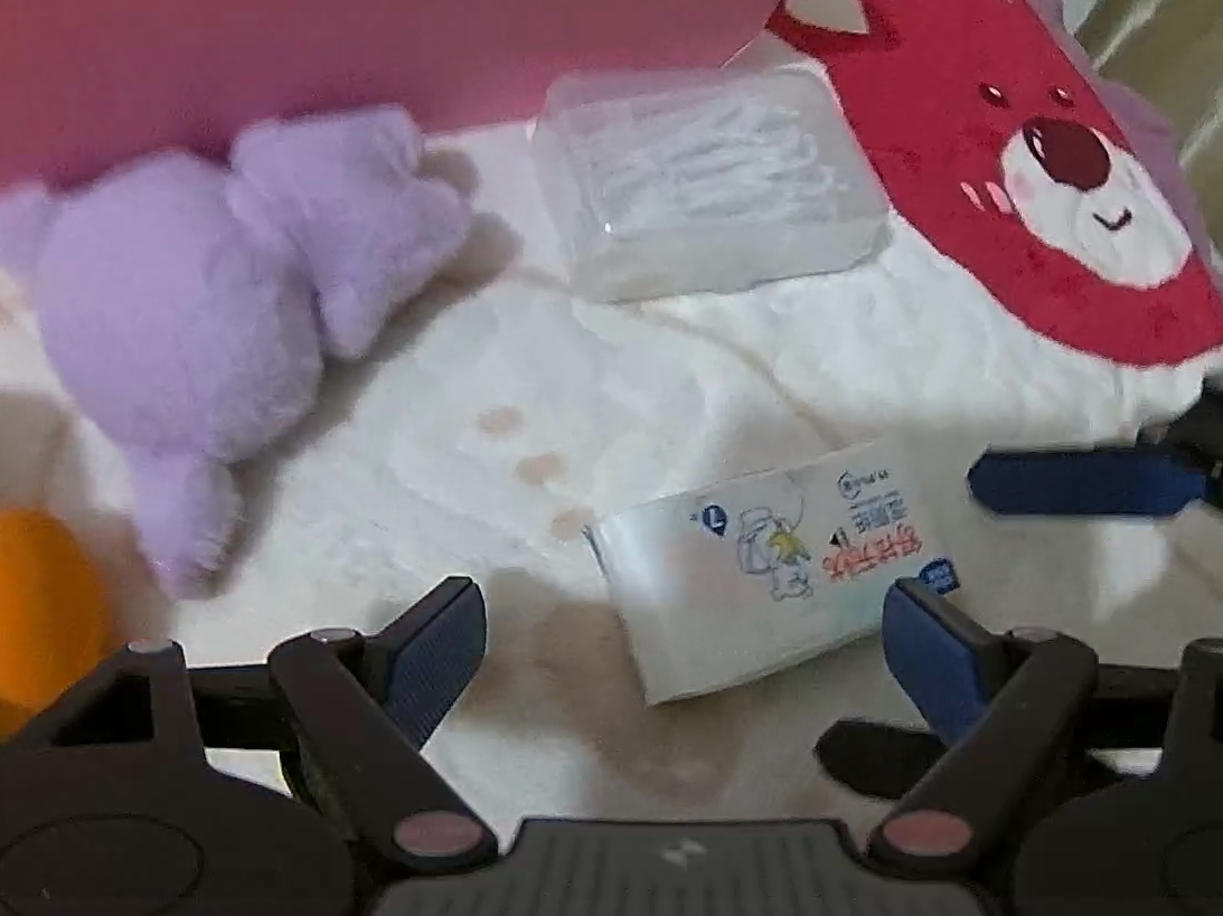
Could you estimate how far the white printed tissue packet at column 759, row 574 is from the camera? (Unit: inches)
Somewhere near 6.8 inches.
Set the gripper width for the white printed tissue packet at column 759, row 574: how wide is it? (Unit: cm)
roughly 4.2 centimetres
